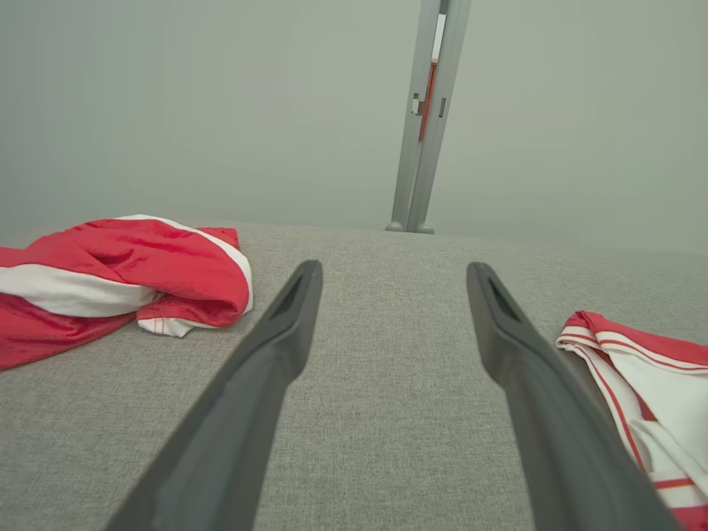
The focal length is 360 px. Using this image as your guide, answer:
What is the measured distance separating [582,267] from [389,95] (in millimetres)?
437

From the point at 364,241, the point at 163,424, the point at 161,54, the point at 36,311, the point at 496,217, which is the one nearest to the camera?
the point at 163,424

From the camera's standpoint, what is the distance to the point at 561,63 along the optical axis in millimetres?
612

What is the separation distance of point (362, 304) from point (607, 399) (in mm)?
187

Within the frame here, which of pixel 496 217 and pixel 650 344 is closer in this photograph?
pixel 650 344

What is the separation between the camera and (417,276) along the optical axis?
1.149 ft

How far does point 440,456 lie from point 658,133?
33.70 inches

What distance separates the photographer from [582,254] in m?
0.45

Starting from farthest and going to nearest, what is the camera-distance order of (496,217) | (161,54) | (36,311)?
(496,217) → (161,54) → (36,311)

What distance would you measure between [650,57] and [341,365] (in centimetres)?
81.2

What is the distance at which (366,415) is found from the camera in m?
0.22

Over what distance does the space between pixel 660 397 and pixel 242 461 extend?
273 mm

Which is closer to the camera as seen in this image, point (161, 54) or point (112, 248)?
point (112, 248)

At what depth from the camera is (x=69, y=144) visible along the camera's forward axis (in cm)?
66.5

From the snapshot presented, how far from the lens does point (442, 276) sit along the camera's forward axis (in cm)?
35.4

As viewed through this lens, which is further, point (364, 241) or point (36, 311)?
point (364, 241)

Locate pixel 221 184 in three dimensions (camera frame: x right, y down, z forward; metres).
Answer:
(-0.256, -0.158, 0.714)

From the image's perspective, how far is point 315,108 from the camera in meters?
0.65

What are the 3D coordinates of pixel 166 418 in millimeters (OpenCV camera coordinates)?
(-106, 86, 211)

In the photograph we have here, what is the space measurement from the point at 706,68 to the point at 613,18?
0.25 meters

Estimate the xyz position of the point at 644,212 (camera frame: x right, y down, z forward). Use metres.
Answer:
(0.682, -0.124, 0.787)

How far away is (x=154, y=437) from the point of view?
0.20 m

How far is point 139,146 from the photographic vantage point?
0.67 meters
